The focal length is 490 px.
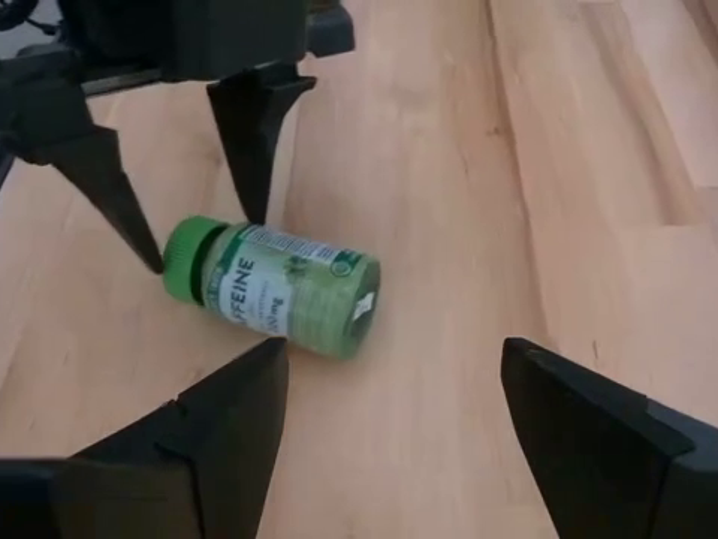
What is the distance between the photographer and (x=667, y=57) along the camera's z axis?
1.060ft

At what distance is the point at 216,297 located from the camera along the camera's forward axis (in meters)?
0.223

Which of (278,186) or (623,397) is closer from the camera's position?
(623,397)

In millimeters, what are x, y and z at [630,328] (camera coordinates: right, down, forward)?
(131, 28, 234)

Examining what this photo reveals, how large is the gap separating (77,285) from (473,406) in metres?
0.225

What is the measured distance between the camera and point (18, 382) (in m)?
0.245

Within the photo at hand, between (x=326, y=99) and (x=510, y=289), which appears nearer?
(x=510, y=289)

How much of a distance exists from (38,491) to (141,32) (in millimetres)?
169

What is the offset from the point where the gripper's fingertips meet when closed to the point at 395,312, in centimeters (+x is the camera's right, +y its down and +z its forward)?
(0.9, 0.3, 13.9)

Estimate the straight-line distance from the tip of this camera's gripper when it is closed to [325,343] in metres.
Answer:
0.106

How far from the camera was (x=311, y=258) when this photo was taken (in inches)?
8.42

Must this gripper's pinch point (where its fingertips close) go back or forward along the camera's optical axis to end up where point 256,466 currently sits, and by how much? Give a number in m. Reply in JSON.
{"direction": "back", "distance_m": 0.027}

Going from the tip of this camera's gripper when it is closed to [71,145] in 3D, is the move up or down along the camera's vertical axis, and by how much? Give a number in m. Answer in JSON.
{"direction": "up", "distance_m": 0.062}

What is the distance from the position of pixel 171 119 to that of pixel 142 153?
34 millimetres

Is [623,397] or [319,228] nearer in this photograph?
[623,397]

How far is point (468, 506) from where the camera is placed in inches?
7.90

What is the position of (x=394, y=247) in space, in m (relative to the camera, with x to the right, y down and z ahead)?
(0.019, -0.012, 0.267)

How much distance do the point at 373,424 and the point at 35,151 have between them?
17.0cm

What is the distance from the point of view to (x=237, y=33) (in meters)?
0.144

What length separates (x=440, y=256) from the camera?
26.2cm

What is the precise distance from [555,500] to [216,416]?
60 mm

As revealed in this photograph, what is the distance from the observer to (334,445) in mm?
217

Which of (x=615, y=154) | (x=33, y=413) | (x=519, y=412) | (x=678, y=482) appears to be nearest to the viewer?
(x=678, y=482)

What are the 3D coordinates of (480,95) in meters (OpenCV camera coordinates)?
(0.081, -0.115, 0.321)

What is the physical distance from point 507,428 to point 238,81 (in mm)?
198

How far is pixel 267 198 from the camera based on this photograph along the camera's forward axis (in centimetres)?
24.5

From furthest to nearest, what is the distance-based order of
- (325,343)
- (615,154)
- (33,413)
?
(615,154), (33,413), (325,343)
